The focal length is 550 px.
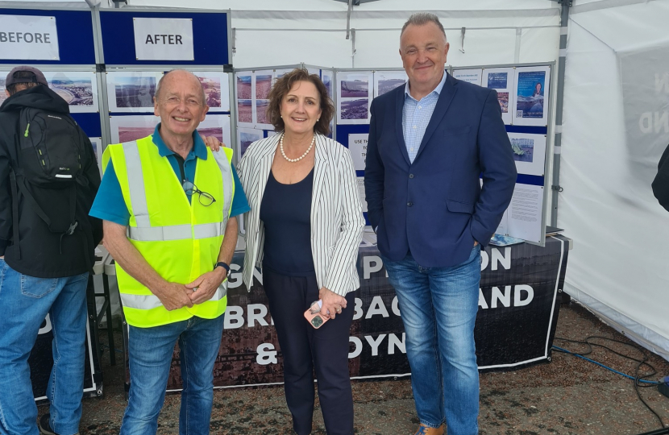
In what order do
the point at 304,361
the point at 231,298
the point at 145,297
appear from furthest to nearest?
the point at 231,298 → the point at 304,361 → the point at 145,297

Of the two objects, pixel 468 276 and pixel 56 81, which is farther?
pixel 56 81

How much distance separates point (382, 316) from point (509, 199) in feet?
4.18

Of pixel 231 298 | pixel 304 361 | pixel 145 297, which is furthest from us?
pixel 231 298

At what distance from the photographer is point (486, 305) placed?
338 cm

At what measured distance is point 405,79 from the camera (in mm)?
3631

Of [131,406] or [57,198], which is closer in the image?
[131,406]

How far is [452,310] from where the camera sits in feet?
7.73

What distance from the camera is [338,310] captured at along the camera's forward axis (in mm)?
2188

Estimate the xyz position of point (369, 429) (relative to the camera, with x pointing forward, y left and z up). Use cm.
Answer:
(288, -18, -111)

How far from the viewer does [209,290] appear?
2.02 meters

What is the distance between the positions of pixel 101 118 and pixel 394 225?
2033mm

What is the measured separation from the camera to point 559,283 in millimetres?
3480

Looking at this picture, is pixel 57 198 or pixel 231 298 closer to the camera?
pixel 57 198

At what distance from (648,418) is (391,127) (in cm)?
213

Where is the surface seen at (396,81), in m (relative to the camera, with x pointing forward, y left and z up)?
(3.63, -0.41, 0.89)

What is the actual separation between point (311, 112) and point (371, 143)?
506mm

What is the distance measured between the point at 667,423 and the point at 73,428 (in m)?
3.04

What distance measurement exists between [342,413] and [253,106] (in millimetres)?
2026

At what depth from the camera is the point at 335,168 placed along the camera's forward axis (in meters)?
2.20

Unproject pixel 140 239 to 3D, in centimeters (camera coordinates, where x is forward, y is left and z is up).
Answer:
(192, 67, -8)

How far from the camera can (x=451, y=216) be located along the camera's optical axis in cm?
230

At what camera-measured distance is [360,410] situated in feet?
10.1
